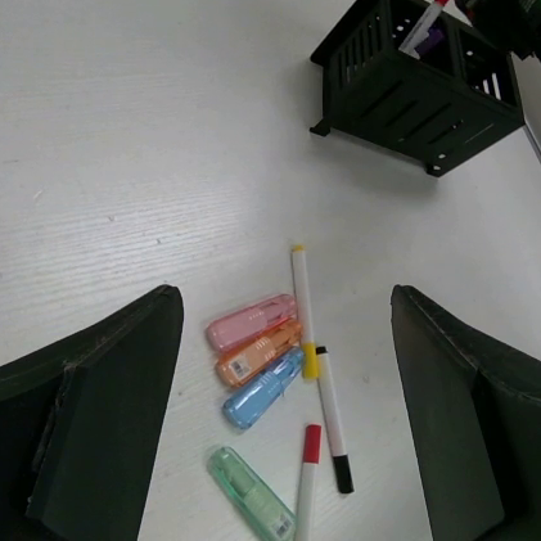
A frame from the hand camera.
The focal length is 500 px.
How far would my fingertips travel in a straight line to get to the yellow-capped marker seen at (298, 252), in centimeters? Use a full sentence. The yellow-capped marker seen at (298, 252) lies roughly 32.5 cm from the fingertips.
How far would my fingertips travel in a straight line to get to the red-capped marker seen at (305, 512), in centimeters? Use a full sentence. The red-capped marker seen at (305, 512) lies roughly 31.6 cm from the fingertips.
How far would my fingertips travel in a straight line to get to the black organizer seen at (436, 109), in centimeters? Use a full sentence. The black organizer lies roughly 40.7 cm from the fingertips.
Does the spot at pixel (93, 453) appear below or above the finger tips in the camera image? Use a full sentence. In the camera image, the spot at pixel (93, 453) is below the finger tips.
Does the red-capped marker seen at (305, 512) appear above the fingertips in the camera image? No.
